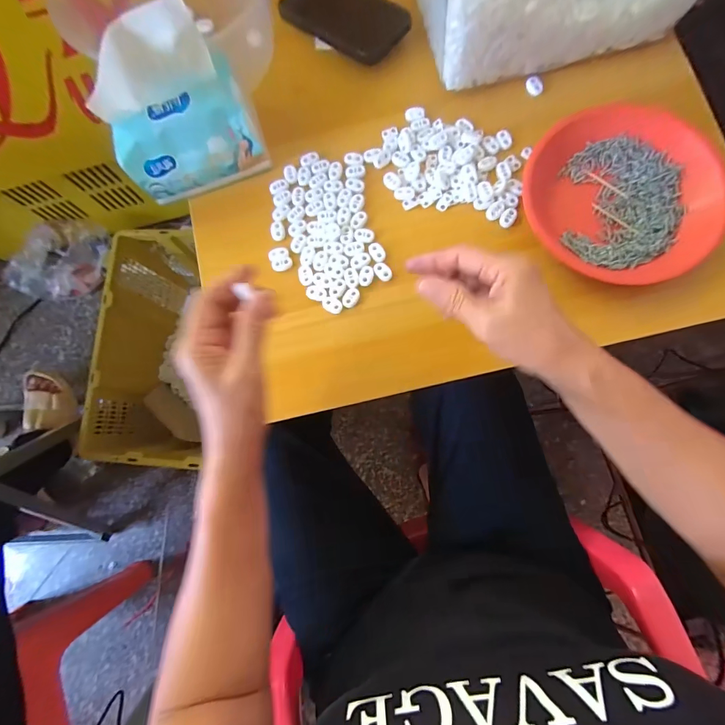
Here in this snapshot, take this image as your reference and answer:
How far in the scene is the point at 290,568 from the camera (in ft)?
1.463

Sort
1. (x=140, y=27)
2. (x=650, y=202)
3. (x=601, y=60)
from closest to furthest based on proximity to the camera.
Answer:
(x=140, y=27) < (x=650, y=202) < (x=601, y=60)

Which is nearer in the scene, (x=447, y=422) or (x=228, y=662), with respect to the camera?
(x=228, y=662)

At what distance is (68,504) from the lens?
0.807m

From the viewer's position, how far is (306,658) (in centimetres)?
41.8

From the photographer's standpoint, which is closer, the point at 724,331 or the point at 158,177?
the point at 158,177

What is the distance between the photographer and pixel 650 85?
42.6cm

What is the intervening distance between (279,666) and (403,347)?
0.385 meters

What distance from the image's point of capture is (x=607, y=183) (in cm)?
39.4

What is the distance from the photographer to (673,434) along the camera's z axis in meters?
0.256

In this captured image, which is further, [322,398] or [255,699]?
[322,398]

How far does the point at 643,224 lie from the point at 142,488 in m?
1.101

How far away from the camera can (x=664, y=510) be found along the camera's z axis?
0.290 m

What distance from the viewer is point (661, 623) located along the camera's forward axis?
0.352 meters

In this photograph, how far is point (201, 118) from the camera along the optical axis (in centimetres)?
36.8

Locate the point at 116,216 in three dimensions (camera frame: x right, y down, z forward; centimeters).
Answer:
(-63.4, -37.3, 93.9)

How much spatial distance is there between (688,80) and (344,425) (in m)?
0.796

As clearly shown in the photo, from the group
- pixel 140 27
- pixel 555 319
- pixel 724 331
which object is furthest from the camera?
pixel 724 331

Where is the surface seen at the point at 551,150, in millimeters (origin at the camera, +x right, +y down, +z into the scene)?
(198, -221, 387)

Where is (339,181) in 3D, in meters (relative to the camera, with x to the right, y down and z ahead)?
(-0.027, -0.206, 0.420)

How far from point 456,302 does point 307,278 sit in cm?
18.8

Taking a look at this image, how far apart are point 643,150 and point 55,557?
1.397 metres

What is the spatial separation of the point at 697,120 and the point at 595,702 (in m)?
0.553
